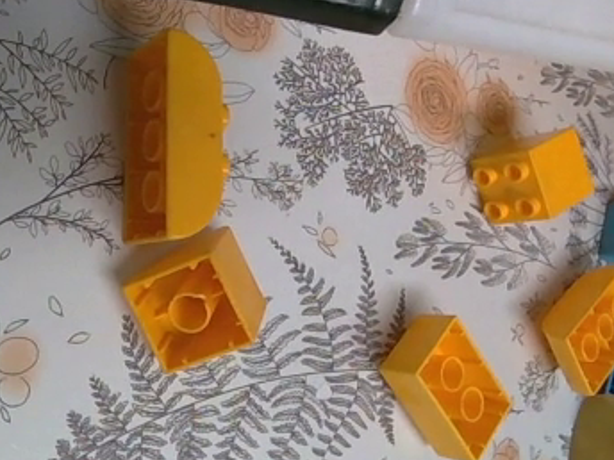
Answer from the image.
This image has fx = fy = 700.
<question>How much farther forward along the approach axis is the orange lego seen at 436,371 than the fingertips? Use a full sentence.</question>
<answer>The approach depth from the fingertips to the orange lego seen at 436,371 is about 0.135 m.</answer>
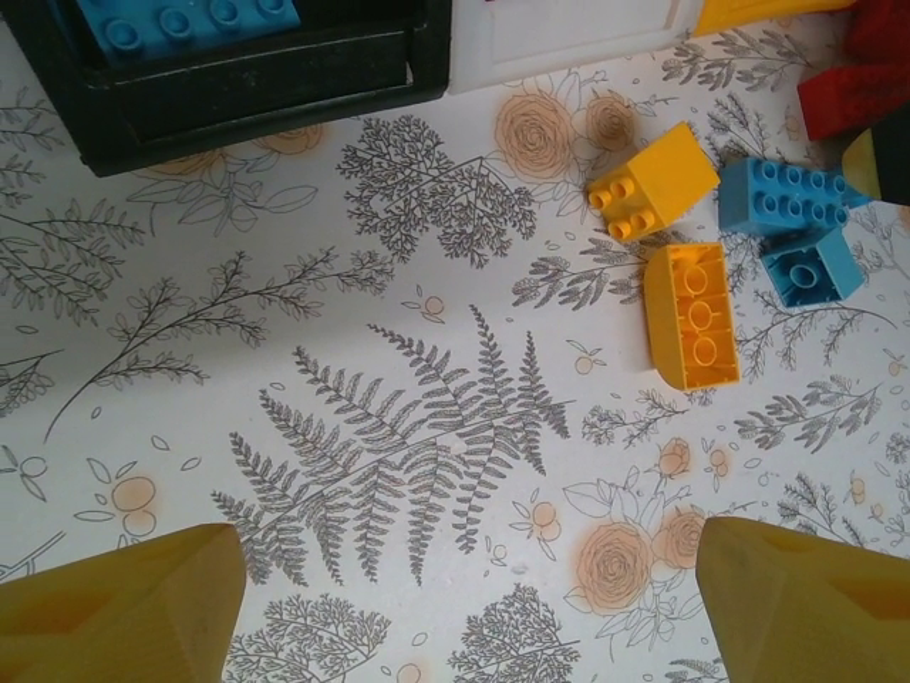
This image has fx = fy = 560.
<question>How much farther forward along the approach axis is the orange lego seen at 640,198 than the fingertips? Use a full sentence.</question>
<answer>The approach depth from the fingertips to the orange lego seen at 640,198 is about 0.164 m.</answer>
